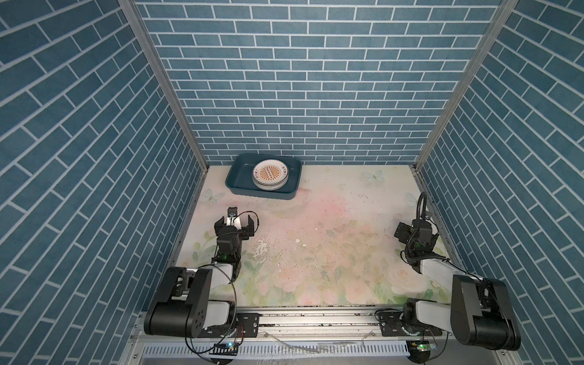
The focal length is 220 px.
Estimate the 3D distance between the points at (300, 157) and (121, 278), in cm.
90.1
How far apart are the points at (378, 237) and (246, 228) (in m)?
0.561
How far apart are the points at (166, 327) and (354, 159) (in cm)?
108.3
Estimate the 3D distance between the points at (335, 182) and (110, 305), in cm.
97.0
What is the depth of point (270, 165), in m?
1.171
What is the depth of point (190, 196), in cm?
115.7
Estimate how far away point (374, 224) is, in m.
1.022
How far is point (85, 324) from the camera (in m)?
0.579
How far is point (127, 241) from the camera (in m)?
0.722
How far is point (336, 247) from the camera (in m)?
0.939
